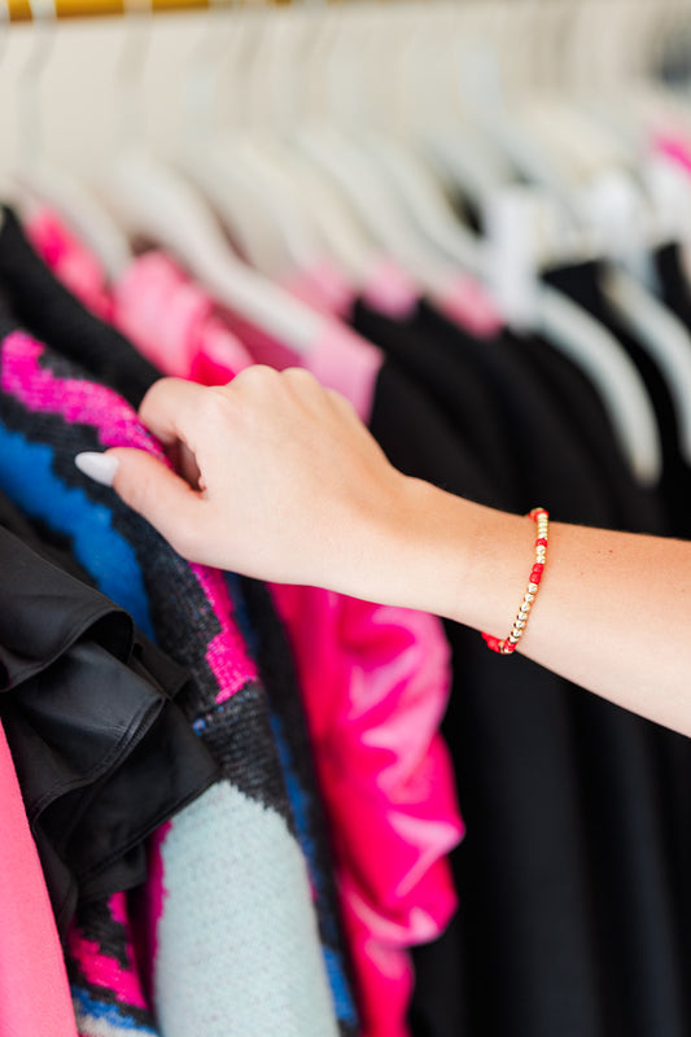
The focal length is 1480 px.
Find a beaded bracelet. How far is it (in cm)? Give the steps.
Location: (529, 591)
Edge pixels: (504, 655), (547, 513)
Size in the image = √((547 - 504)² + (655 - 513)²) = 148 px
Physical size ≈ 6.0 cm
Depth = focal length · physical size / size in the image = 1480 · 6.0 / 148 = 60.0 cm
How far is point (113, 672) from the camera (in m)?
0.555
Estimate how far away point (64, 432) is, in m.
0.632
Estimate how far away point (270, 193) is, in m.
0.884
